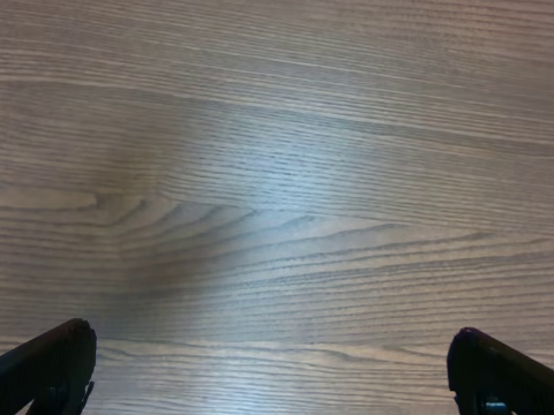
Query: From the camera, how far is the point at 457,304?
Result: In this image, the depth of the point at 457,304 is roughly 37.7 cm.
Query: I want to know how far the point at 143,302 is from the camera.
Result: The depth at the point at 143,302 is 32.1 cm.
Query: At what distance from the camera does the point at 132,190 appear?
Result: The photo places the point at 132,190 at a depth of 31.6 cm.
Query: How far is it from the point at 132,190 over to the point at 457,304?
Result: The point at 132,190 and the point at 457,304 are 33.0 cm apart.
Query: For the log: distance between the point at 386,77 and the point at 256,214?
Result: In the real scene, the point at 386,77 and the point at 256,214 are separated by 17.7 cm, point to point.
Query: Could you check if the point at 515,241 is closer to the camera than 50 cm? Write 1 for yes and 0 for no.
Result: 1
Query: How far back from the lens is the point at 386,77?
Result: The camera is separated from the point at 386,77 by 35.2 cm.
